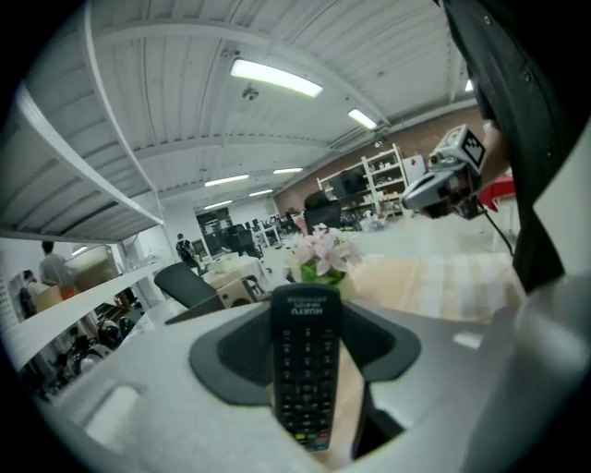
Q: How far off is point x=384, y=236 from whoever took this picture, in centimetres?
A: About 277.0 cm
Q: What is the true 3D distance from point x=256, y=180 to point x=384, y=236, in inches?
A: About 169.2 in
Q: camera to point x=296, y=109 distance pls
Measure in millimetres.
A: About 2115 mm
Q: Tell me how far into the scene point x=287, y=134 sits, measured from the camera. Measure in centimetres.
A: About 293.8 cm
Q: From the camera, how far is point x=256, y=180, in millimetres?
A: About 4557 mm
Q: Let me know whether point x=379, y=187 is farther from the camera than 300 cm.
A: Yes
